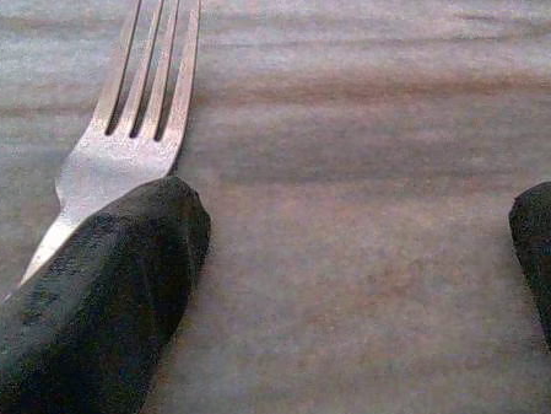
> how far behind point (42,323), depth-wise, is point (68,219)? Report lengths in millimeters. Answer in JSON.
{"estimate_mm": 41}
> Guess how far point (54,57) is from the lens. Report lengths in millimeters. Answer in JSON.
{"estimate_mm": 129}
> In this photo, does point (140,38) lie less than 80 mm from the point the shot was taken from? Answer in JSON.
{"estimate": false}
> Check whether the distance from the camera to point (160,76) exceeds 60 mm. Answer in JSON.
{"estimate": true}
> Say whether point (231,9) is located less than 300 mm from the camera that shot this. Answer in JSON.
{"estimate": true}
